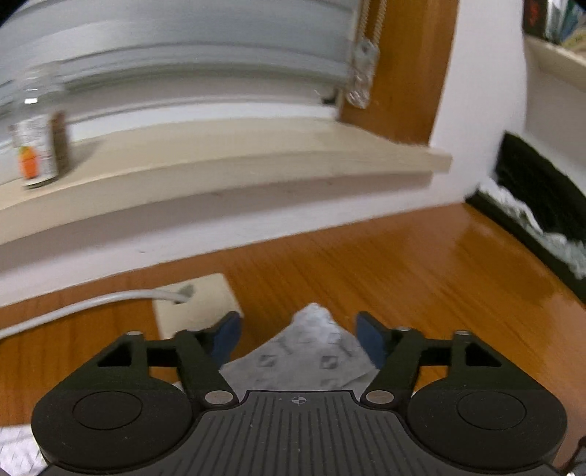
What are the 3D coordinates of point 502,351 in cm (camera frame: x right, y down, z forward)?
(20.9, 10.9, 20.9)

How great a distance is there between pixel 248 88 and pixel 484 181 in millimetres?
564

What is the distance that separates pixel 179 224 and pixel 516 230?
0.597 metres

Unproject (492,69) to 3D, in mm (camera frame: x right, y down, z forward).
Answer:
(366, -333, 340)

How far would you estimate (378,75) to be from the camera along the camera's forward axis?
28.9cm

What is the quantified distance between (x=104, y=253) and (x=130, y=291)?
1.90 inches

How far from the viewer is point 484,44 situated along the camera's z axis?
291mm

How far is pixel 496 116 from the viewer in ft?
1.416

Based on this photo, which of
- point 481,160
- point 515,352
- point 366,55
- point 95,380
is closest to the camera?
point 95,380

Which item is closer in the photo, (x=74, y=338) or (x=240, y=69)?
(x=74, y=338)

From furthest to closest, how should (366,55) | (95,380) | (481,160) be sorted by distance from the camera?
(481,160) > (366,55) > (95,380)

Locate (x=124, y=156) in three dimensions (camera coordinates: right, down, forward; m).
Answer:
(-0.127, -0.065, 0.165)

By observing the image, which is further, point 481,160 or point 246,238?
point 481,160

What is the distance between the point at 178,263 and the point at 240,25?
254 millimetres

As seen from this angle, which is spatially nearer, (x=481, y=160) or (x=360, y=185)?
(x=360, y=185)

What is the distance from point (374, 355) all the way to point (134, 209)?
0.692 ft

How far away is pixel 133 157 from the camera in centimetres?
16.3

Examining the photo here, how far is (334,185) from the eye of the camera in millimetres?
312

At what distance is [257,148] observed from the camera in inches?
7.97

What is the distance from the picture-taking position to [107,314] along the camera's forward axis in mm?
184

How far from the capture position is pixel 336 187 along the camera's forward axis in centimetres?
31.4

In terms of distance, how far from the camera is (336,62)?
0.291 meters

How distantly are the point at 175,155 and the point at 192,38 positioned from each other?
141mm
